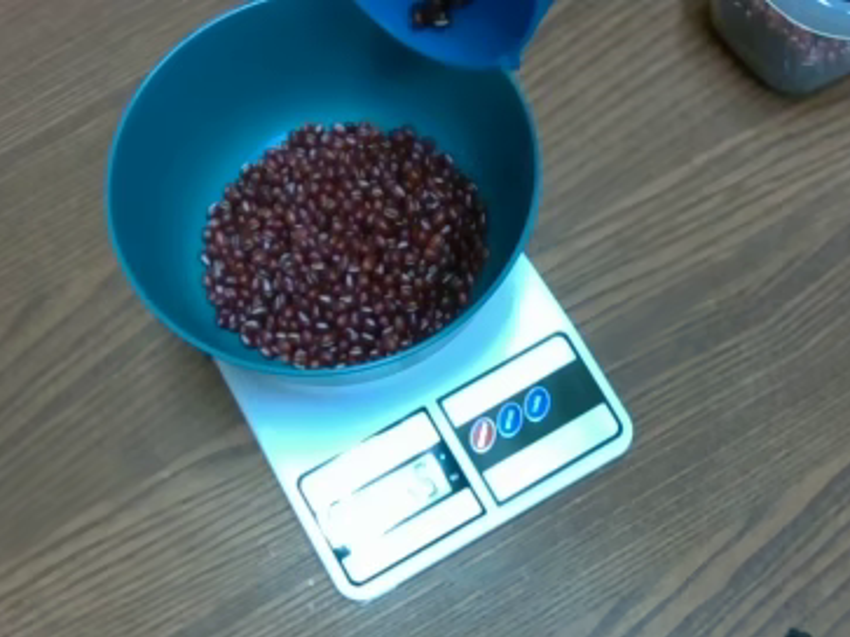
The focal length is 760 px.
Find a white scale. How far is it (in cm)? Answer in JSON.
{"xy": [415, 455], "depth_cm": 34.3}
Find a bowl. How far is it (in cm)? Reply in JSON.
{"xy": [291, 62], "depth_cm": 33.4}
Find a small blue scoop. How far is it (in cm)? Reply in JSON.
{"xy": [483, 43], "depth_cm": 30.0}
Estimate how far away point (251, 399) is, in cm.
35.3
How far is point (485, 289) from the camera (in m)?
0.286
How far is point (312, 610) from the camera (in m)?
0.345
